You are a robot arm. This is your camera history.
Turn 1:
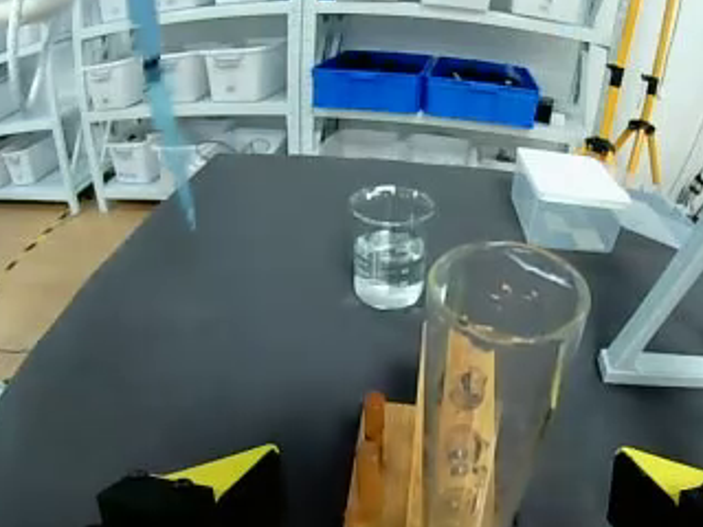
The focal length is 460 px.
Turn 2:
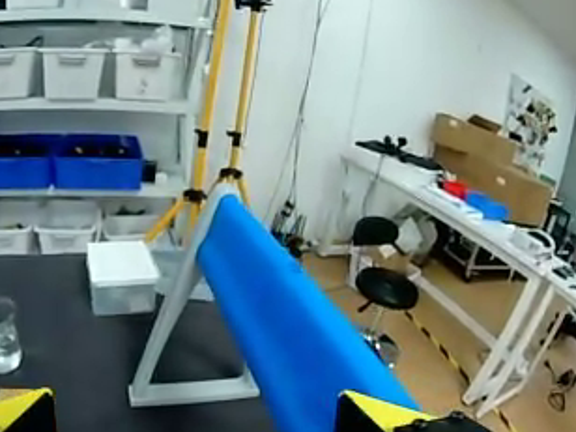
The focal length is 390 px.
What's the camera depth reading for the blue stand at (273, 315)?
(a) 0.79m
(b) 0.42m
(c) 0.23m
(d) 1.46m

(c) 0.23m

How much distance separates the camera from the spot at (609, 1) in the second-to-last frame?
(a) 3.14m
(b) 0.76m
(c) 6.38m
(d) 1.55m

(d) 1.55m

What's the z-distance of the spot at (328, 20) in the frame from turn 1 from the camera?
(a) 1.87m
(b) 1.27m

(a) 1.87m

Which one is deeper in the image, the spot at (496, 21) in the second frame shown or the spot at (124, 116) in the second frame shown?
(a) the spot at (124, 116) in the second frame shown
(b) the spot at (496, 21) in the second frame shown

(b) the spot at (496, 21) in the second frame shown

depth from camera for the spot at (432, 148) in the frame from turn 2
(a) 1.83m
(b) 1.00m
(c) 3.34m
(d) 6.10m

(c) 3.34m

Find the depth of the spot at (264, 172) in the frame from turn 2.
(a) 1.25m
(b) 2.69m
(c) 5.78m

(b) 2.69m

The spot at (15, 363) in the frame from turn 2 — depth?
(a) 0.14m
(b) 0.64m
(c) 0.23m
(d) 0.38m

(d) 0.38m

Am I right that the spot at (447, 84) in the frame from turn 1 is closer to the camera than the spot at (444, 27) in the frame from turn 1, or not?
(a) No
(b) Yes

(b) Yes

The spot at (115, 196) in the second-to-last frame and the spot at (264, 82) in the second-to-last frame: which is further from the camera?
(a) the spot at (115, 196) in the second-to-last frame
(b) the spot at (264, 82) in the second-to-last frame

(a) the spot at (115, 196) in the second-to-last frame

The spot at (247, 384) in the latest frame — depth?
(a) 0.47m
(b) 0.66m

(a) 0.47m

